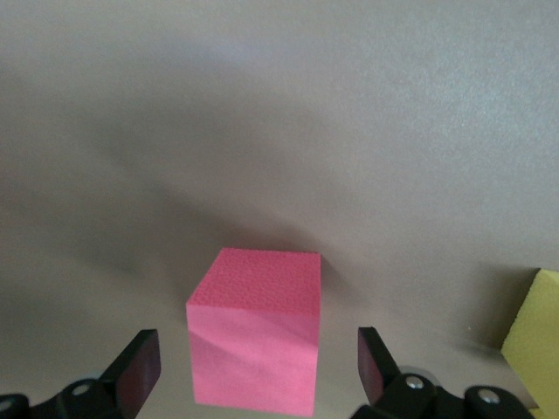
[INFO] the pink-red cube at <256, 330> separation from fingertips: 1.8 cm
